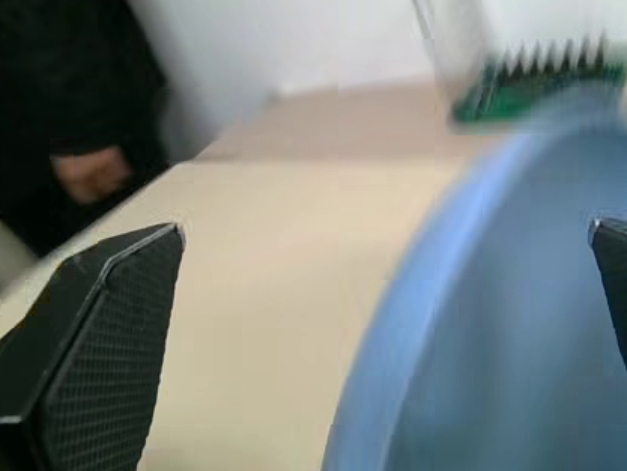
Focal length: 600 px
Operator: Please report the distance between the lens and the spot at pixel (122, 42). (in cm)
Robot: 88.2 cm.
Operator: I'd like to know which is nearer the camera: the spot at pixel (432, 255) or the spot at pixel (236, 9).
Robot: The spot at pixel (432, 255).
Operator: Need to know the nearer one: the spot at pixel (109, 467) or the spot at pixel (145, 42).
Robot: The spot at pixel (109, 467).
Operator: Let me know the depth of the spot at pixel (166, 312). (in cm)
Robot: 9.4 cm.
Operator: The spot at pixel (122, 42) and the spot at pixel (109, 467): distance? (in cm)
Robot: 90.8 cm.
